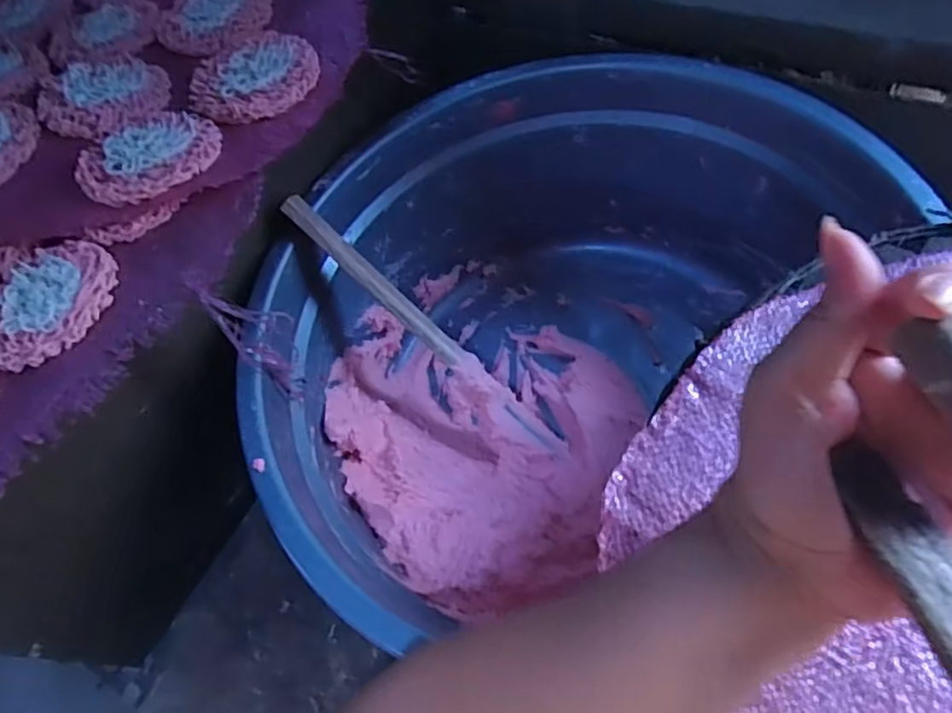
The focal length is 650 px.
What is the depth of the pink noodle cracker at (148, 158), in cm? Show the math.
Endpoints: (82, 190), (213, 123)
Physical span ≈ 8.5 cm
Span in the image = √((213 − 82)² + (190 − 123)²) = 147 px
Depth = focal length × physical span ÷ span in the image = 650 × 8.5 ÷ 147 = 37.6 cm
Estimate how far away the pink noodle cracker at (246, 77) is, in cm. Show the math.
Endpoints: (194, 111), (316, 51)
Physical span ≈ 8.6 cm
Span in the image = √((316 − 194)² + (111 − 51)²) = 136 px
Depth = focal length × physical span ÷ span in the image = 650 × 8.6 ÷ 136 = 41.1 cm
